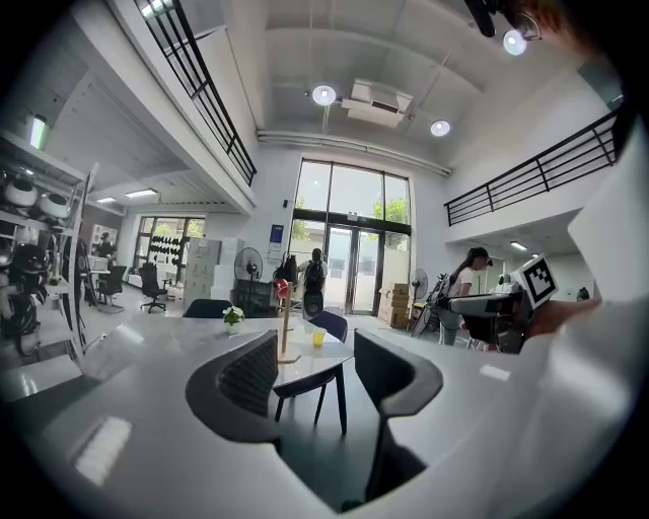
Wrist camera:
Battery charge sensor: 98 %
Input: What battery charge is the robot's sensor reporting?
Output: The battery charge is reported as 98 %.
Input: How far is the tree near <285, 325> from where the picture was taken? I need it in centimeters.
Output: around 63 cm
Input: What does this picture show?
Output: A wide fisheye view of a bright, high-ceilinged workspace with a table and chairs in the foreground, tall glass doors at the back and a couple of people standing around.
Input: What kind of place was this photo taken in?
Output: An indoor workspace or office
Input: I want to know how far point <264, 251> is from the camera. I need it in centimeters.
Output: around 357 cm
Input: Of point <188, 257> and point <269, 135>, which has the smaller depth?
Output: point <188, 257>
